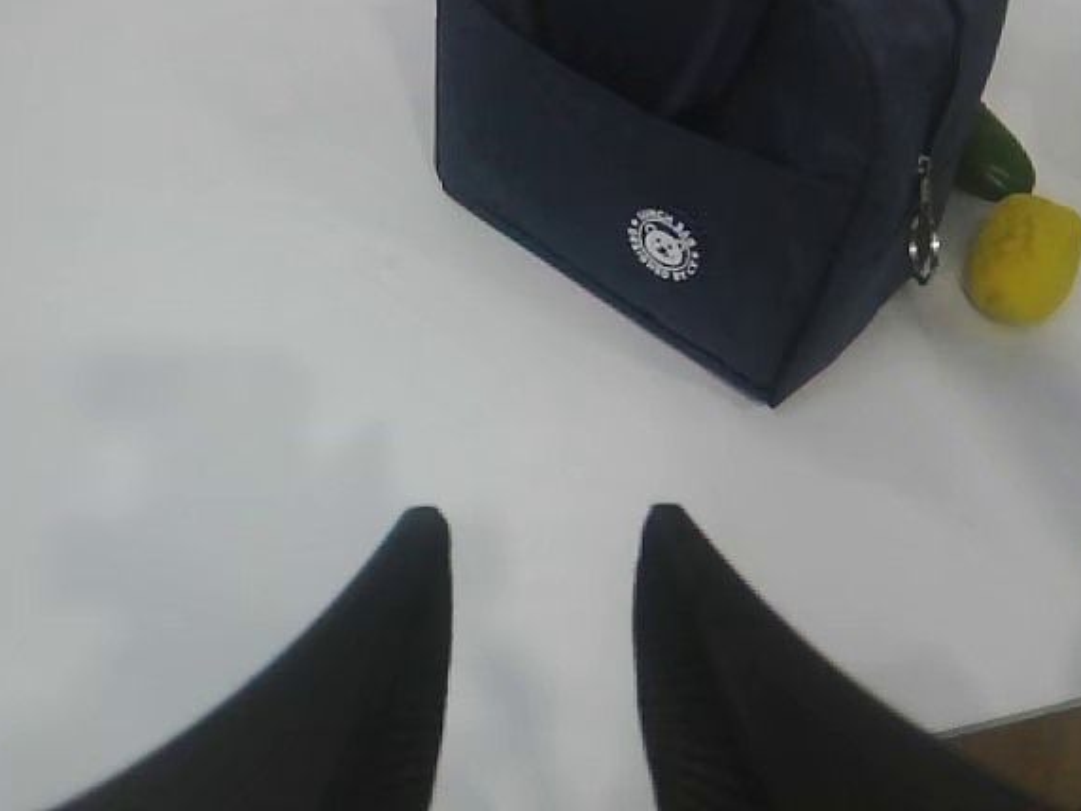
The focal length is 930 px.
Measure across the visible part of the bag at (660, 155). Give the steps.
True span ≈ 23.8 cm
Edge pixels: (435, 155), (959, 155)
Span in pixels = 959 - 435 = 524 px
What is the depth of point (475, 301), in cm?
44.2
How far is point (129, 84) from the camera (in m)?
0.54
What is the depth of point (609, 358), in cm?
42.2
